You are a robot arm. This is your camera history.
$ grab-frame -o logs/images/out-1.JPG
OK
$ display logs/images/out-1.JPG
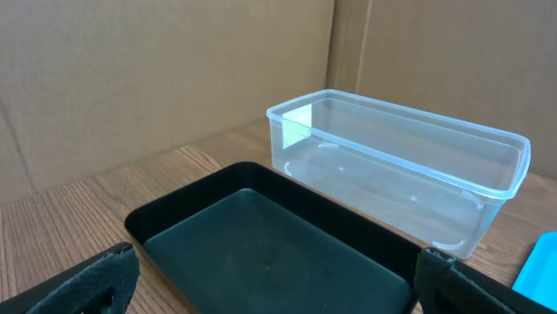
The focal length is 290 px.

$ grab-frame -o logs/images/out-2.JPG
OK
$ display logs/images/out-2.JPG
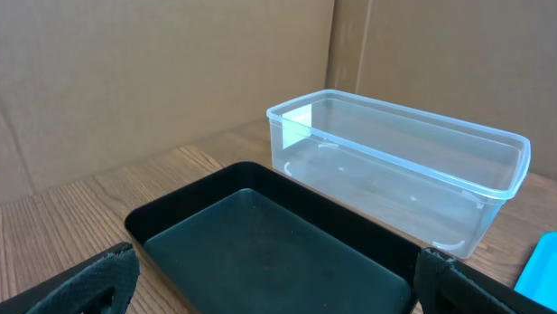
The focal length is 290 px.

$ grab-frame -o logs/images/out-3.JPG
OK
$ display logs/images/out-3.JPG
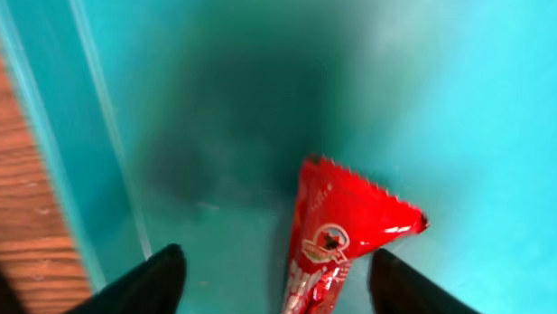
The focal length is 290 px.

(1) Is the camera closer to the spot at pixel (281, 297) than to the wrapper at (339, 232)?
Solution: Nope.
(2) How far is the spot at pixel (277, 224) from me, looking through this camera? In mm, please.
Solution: About 107 mm.
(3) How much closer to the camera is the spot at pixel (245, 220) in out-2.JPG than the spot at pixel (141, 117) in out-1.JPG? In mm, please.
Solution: 105 mm.
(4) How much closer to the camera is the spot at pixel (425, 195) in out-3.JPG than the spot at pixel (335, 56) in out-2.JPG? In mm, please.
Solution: 666 mm.
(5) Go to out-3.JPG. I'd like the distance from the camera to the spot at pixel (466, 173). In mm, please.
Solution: About 92 mm.
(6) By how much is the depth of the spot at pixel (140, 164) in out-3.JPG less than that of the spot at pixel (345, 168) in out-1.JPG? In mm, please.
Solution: 272 mm.
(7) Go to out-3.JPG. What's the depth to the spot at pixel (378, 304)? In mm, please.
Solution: About 87 mm.
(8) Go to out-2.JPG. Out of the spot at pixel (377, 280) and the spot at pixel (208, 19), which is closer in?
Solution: The spot at pixel (377, 280).
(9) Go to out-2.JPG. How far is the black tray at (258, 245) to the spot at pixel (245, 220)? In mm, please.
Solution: About 47 mm.
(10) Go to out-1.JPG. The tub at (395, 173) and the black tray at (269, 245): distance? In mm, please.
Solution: About 165 mm.
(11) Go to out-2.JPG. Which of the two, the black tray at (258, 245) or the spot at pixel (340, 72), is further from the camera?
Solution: The spot at pixel (340, 72).
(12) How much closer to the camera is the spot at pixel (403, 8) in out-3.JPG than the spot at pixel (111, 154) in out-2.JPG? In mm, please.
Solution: 388 mm.
